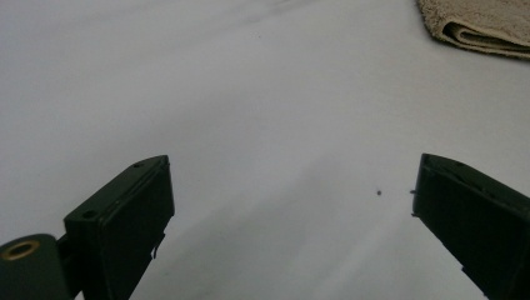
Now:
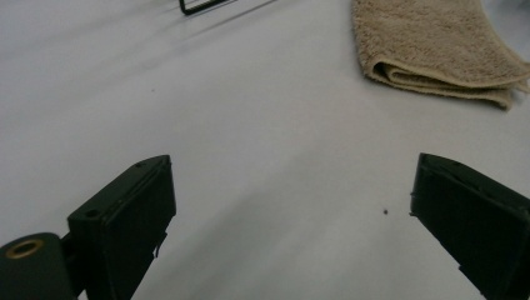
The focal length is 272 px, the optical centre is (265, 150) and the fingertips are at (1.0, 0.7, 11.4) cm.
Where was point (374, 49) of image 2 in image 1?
[445, 11]
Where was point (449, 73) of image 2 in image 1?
[512, 33]
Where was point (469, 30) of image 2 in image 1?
[525, 5]
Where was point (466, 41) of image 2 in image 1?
[523, 13]
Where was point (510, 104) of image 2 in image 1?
out of view
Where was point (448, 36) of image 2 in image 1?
[507, 8]
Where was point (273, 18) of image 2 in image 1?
out of view
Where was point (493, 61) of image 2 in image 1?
out of view
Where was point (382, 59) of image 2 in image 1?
[453, 20]
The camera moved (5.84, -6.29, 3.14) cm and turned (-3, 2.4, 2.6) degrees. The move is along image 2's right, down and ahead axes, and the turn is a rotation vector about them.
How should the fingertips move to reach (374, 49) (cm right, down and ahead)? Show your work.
Same point in image 1: (445, 11)
Lens distortion: small
Without the rotation = (445, 11) rotated by (3, -2.4, -2.6) degrees = (427, -11)
Disparity in y = -11 − 49 = -60 px
Pixels from centre = -11 − 150 = -161 px
Depth = (focal length × move down − pixels from centre × move ahead) ÷ disparity = (272 × (-6.29) − (-161) × 3.14) ÷ (-60) = (-1710.88 − (-505.54)) ÷ (-60) = -1205.34 ÷ (-60) = 20.1 cm
Right of the camera = (x − centre x) × depth ÷ focal length = (374 − 265) × 20.1 ÷ 272 = 8.1 cm
Down from the camera = (y − centre y) × depth ÷ focal length = (49 − 150) × 20.1 ÷ 272 = -7.5 cm
From the fingertips = (right, down, depth) − fingertips = (8.1, -7.5, 20.1) − (1.0, 0.7, 11.4) = (7.1, -8.2, 8.7) cm
Between the fingers? no
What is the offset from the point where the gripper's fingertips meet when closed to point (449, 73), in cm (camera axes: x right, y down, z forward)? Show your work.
Same point in image 1: (512, 33)
Lens distortion: small
Without the rotation = (512, 33) rotated by (3, -2.4, -2.6) degrees = (492, 9)
Disparity in y = 9 − 73 = -64 px
Pixels from centre = 9 − 150 = -141 px
Depth = (focal length × move down − pixels from centre × move ahead) ÷ disparity = (272 × (-6.29) − (-141) × 3.14) ÷ (-64) = (-1710.88 − (-442.74)) ÷ (-64) = -1268.14 ÷ (-64) = 19.8 cm
Right of the camera = (x − centre x) × depth ÷ focal length = (449 − 265) × 19.8 ÷ 272 = 13.4 cm
Down from the camera = (y − centre y) × depth ÷ focal length = (73 − 150) × 19.8 ÷ 272 = -5.6 cm
From the fingertips = (right, down, depth) − fingertips = (13.4, -5.6, 19.8) − (1.0, 0.7, 11.4) = (12.4, -6.3, 8.4) cm
Between the fingers? no
